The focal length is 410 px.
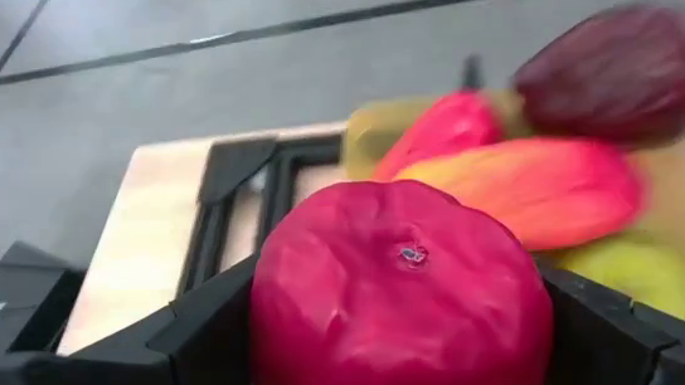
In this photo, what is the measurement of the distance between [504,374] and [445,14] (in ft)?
6.094

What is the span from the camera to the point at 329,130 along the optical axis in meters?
0.350

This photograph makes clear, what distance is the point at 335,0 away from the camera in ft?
6.390

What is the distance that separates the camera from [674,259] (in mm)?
190

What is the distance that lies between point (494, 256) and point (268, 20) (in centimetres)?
212.9

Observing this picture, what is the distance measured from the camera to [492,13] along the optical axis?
163.8cm

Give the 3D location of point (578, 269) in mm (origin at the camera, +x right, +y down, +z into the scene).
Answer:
(115, 38, 194)

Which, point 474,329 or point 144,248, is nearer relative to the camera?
point 474,329

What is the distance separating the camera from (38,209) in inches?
67.71

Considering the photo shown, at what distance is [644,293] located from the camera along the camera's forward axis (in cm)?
18.1

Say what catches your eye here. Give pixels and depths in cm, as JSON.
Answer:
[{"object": "red fruit", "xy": [402, 297], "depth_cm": 7.5}]

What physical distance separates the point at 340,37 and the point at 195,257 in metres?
1.665

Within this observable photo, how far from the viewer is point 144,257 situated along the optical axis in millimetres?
339

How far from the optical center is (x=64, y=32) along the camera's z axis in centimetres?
244.6

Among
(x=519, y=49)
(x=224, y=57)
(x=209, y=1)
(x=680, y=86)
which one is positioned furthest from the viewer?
(x=209, y=1)

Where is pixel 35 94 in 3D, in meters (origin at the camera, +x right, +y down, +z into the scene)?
(-1.616, -0.514, 2.180)

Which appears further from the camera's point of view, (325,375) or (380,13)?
(380,13)
